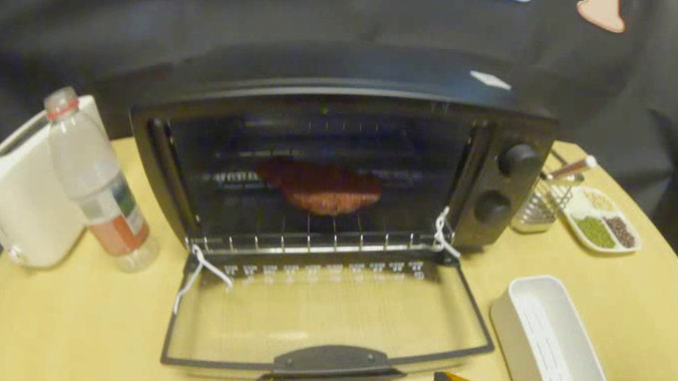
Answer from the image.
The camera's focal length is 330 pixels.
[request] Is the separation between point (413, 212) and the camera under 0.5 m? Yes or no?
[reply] yes
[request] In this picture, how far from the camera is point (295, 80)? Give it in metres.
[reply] 0.231 m from the camera.
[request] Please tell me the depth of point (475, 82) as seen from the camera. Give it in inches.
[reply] About 11.2 in.
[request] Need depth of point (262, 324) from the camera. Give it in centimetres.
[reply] Around 25.4 cm.
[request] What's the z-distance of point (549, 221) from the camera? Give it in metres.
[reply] Its depth is about 0.361 m.
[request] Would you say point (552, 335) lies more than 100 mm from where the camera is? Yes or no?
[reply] yes
